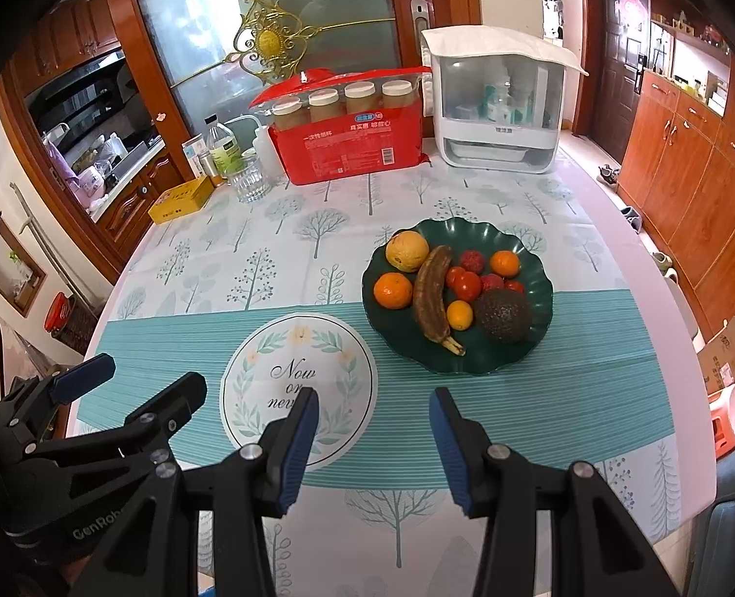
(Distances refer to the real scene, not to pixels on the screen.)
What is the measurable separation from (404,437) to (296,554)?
174 mm

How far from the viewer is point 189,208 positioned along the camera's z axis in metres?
0.629

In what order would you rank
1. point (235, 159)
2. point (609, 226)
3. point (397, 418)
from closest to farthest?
1. point (397, 418)
2. point (609, 226)
3. point (235, 159)

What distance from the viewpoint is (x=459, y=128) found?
46.9 centimetres

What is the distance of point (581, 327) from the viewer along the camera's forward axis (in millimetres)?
311

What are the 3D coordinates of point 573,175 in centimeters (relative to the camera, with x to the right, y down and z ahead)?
(45.9, -28.5, 51.0)

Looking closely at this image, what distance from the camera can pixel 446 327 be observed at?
0.313m

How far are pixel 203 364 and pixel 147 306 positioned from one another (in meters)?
0.234

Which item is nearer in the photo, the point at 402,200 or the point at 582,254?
the point at 582,254

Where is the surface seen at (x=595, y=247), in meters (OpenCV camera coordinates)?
(0.375, -0.091, 0.383)

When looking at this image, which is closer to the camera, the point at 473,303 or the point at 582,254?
the point at 473,303

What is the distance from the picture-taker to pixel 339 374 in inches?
13.04

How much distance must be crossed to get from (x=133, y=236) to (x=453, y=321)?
1697 millimetres

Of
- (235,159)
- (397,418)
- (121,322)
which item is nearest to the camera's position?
(397,418)

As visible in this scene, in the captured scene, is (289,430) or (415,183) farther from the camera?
(415,183)

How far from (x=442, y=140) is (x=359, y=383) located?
472 mm

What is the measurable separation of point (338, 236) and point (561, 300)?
35.0 centimetres

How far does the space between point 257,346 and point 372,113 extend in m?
0.434

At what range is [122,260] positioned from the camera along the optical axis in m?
1.114

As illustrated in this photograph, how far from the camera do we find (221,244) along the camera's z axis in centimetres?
52.4

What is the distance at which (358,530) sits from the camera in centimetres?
22.5

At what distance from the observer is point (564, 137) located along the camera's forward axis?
6.999 feet

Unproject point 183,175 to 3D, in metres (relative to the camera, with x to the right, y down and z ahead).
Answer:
(-0.555, -0.381, 0.721)
